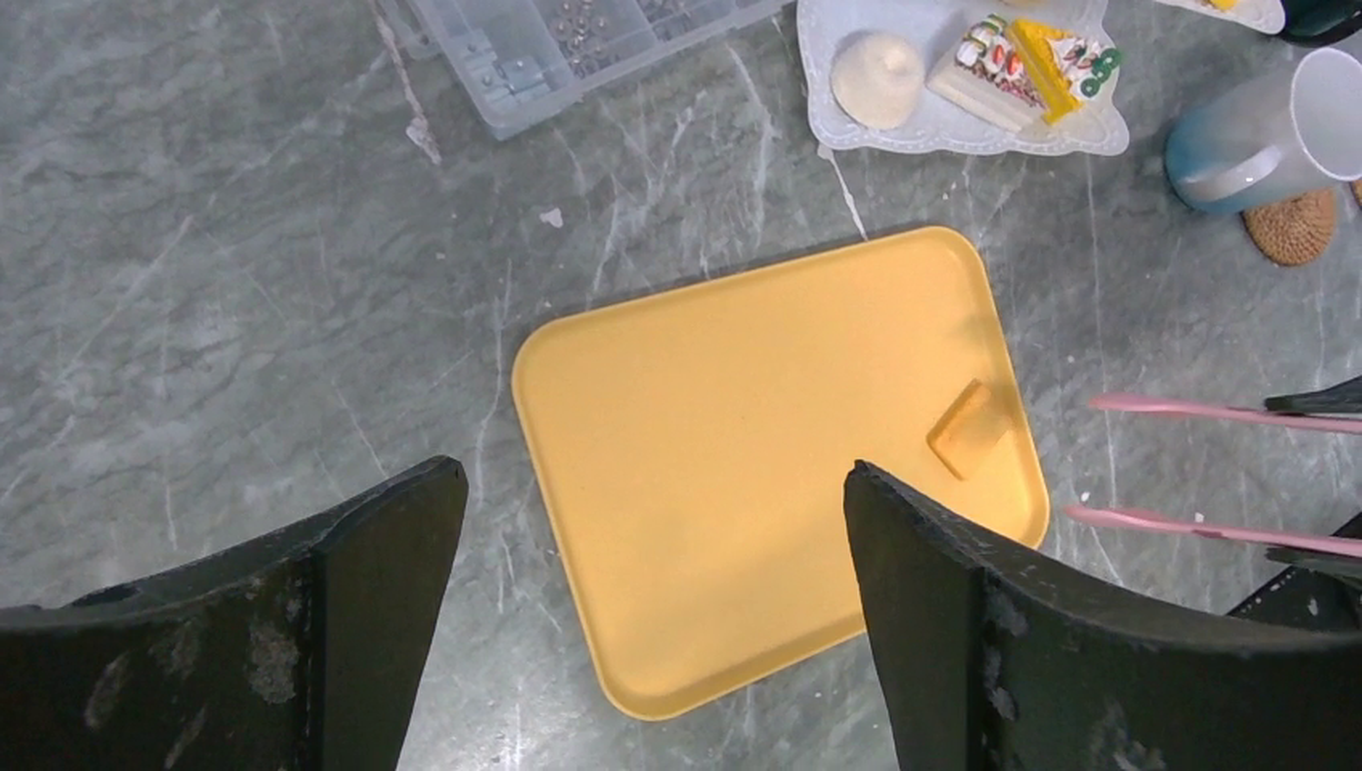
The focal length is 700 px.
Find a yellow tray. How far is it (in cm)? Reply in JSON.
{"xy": [712, 392], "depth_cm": 40.0}
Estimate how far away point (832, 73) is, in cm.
42.3
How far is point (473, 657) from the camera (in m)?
0.356
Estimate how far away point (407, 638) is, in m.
0.118
